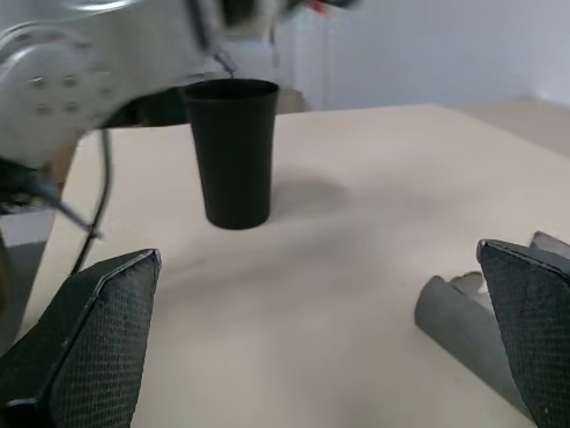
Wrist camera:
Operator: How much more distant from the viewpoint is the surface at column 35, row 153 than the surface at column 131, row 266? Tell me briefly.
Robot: Something like 4.9 inches.
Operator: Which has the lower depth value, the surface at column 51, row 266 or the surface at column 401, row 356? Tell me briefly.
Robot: The surface at column 401, row 356.
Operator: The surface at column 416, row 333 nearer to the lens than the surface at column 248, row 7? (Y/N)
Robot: N.
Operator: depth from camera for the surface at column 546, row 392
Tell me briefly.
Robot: 3.0 inches.
